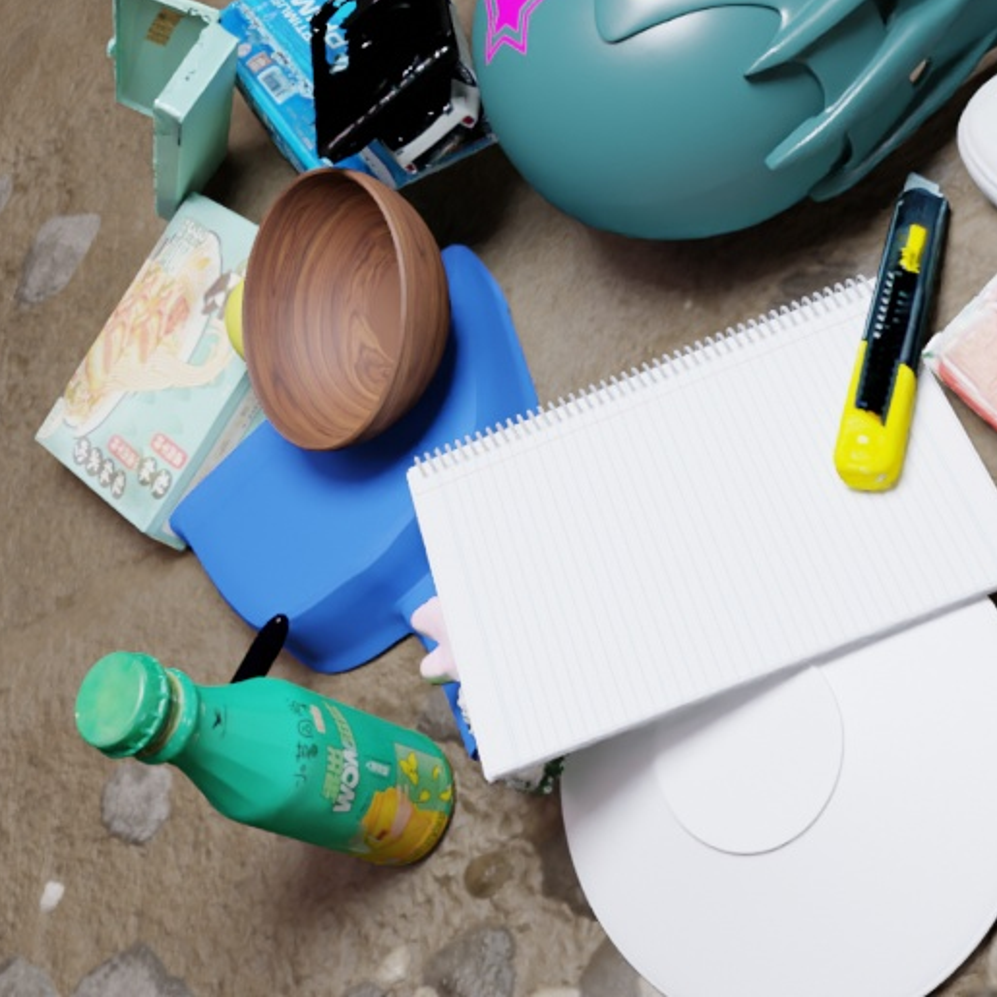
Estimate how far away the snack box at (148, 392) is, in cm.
111.3
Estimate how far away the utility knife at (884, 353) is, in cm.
80.6
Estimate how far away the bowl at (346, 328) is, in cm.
93.4
